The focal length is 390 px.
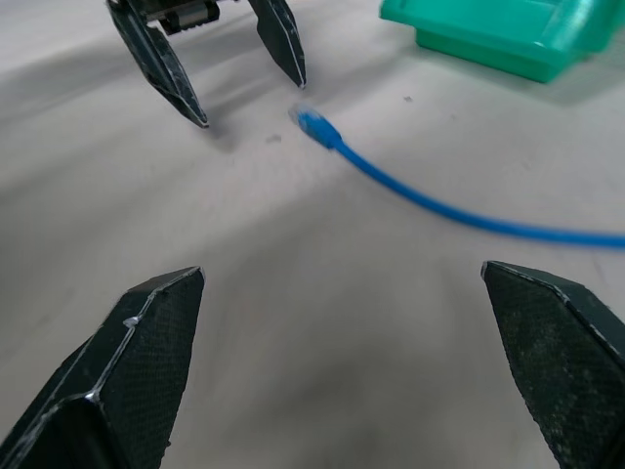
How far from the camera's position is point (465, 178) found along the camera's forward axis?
0.158 metres

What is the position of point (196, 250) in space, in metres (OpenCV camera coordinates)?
(-0.043, 0.006, 0.148)

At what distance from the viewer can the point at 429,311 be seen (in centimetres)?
11.4

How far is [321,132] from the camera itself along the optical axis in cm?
18.5

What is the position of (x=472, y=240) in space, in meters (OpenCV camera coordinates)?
(0.058, 0.002, 0.136)

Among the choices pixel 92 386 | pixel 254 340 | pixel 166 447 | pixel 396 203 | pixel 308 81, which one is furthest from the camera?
pixel 308 81

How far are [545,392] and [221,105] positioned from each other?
199mm

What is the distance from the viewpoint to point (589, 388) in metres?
0.063

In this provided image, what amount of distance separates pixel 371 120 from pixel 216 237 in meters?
0.100

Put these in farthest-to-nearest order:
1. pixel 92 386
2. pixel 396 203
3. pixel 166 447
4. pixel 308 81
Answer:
1. pixel 308 81
2. pixel 396 203
3. pixel 166 447
4. pixel 92 386

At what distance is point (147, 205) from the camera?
0.170 meters

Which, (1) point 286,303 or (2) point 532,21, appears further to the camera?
(2) point 532,21

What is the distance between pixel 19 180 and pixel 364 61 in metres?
0.205

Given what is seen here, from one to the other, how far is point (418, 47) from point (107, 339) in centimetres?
24.9

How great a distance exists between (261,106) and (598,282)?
17.1cm

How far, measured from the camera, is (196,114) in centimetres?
18.7

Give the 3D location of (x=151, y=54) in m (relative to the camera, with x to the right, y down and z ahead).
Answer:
(-0.073, -0.085, 0.179)

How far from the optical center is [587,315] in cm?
6.6

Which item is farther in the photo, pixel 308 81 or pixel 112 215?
pixel 308 81

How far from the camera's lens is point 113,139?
20.7 centimetres

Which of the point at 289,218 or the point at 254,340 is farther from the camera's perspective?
the point at 289,218

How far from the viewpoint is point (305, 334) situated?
0.377 feet

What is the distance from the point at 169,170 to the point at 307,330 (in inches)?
4.41
